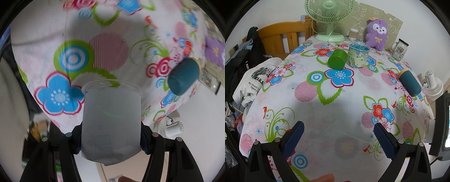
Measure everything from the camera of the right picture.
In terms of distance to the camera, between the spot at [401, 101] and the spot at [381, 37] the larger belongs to the spot at [381, 37].
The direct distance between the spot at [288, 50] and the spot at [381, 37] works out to 0.726 metres.
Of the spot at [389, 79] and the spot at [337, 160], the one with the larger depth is the spot at [389, 79].
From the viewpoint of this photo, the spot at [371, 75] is 0.265 metres away.
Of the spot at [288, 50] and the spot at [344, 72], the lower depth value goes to the spot at [344, 72].
